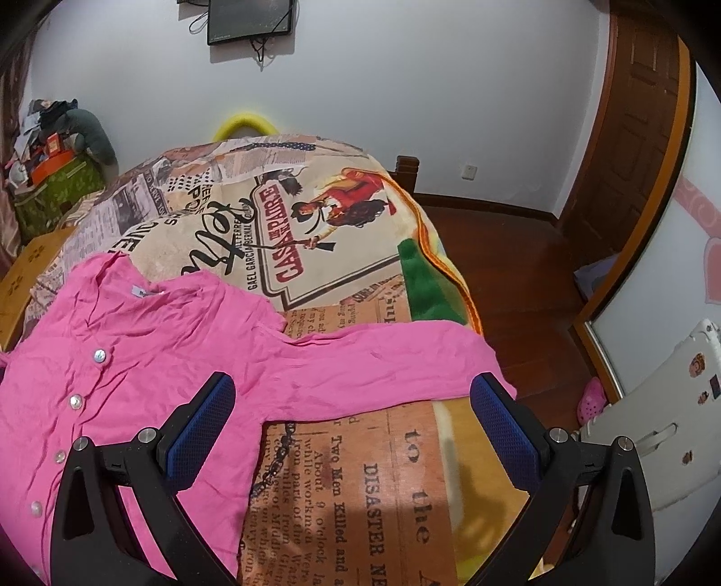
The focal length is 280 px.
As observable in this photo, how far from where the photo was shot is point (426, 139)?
1.314 metres

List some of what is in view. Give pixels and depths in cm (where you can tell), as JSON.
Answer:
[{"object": "wooden floor", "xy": [509, 271], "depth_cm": 123.5}, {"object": "pink buttoned shirt", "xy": [135, 343], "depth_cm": 22.4}, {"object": "white plastic stool", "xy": [654, 433]}, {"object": "newspaper-print blanket", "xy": [316, 226], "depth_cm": 41.5}]

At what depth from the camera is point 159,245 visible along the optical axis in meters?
0.317

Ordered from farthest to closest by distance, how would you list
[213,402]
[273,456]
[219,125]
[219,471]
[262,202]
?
[219,125] → [262,202] → [273,456] → [219,471] → [213,402]

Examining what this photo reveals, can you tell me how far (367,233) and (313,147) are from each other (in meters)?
0.359

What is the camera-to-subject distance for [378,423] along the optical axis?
18.3 centimetres

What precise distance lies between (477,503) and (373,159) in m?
0.652

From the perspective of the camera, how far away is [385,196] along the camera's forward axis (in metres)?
0.424

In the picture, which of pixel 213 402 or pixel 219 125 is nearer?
pixel 213 402

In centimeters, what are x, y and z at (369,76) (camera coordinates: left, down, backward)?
(-8.3, -107.8, -103.3)

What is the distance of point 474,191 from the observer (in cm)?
157.5

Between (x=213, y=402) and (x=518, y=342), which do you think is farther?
(x=518, y=342)

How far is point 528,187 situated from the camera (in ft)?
5.072

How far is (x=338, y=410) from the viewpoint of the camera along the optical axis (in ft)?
0.639

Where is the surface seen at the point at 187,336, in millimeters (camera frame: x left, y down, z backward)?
(179, 41, -263)

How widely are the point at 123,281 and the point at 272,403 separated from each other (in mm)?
251

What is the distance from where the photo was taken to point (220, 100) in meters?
1.011

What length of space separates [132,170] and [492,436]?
90.0 centimetres
